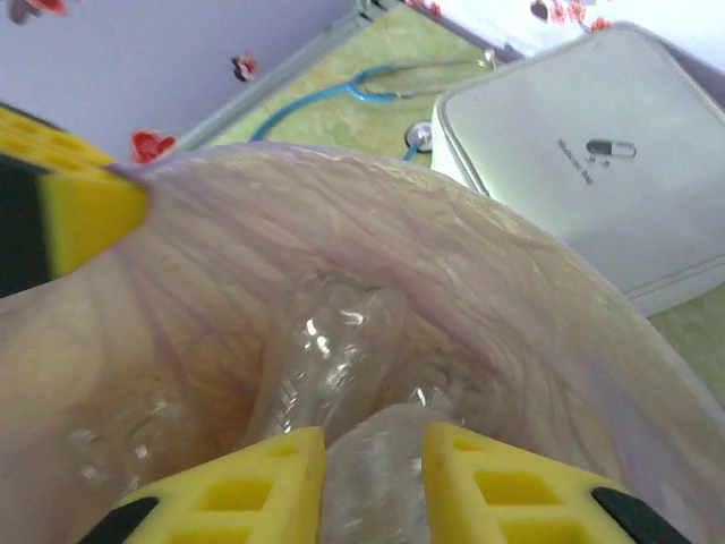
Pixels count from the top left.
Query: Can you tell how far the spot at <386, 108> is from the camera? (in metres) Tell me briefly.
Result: The spot at <386, 108> sits 0.546 metres from the camera.
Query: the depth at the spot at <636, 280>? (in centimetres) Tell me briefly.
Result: The spot at <636, 280> sits 32.7 centimetres from the camera.
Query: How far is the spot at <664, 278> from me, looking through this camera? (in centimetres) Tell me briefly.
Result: The camera is separated from the spot at <664, 278> by 32.5 centimetres.
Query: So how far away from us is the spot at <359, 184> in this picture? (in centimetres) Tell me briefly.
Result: From the lens, the spot at <359, 184> is about 15.8 centimetres away.
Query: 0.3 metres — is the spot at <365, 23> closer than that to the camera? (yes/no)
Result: No
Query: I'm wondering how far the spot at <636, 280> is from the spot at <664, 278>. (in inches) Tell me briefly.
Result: Going straight from the spot at <664, 278> to the spot at <636, 280> covers 0.8 inches.
